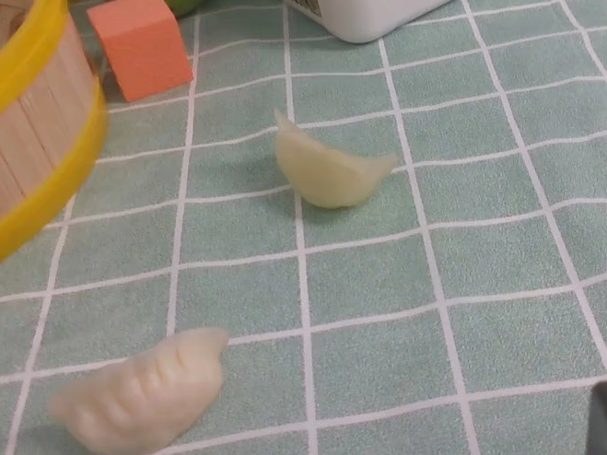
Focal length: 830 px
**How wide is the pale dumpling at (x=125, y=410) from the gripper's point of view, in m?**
0.029 meters

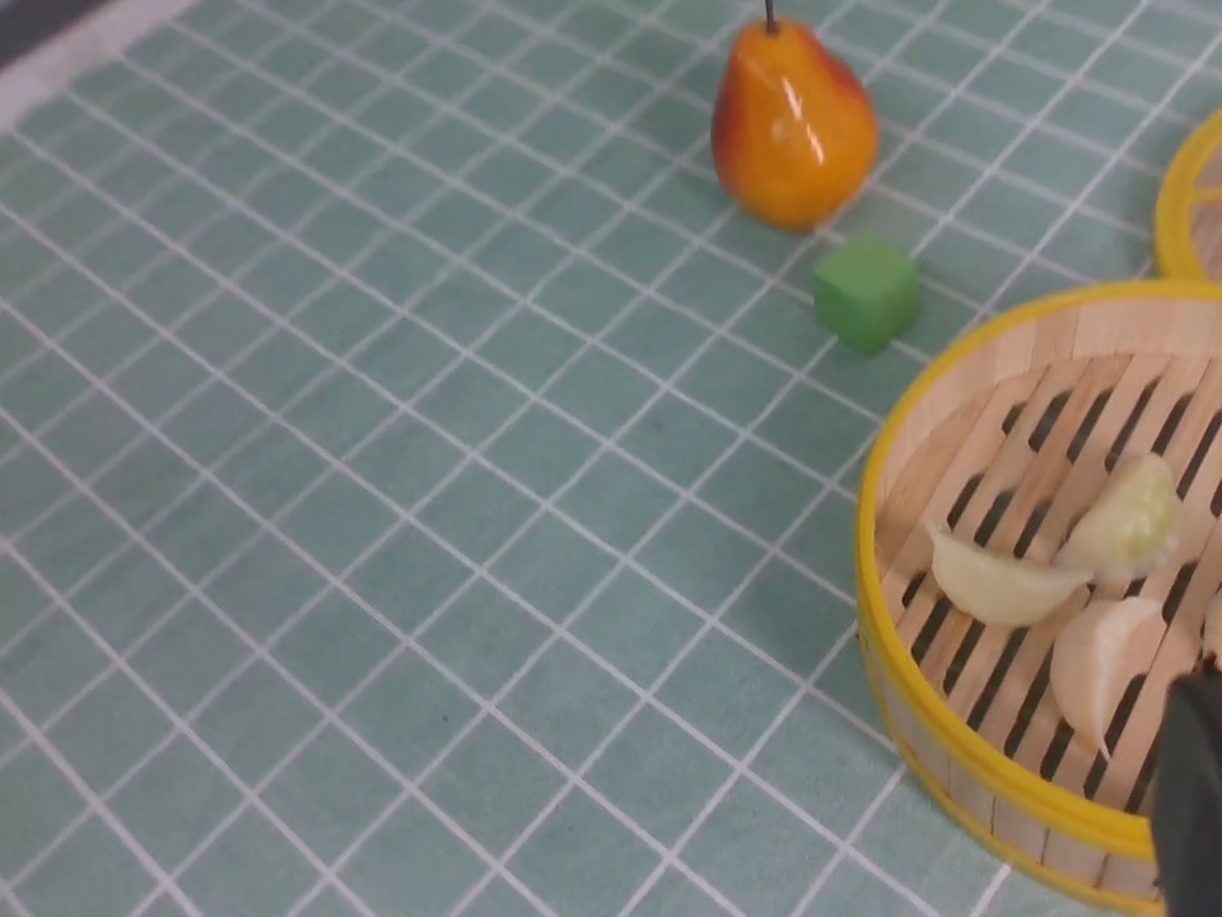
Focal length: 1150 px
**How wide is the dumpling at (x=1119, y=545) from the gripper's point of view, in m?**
0.033 meters

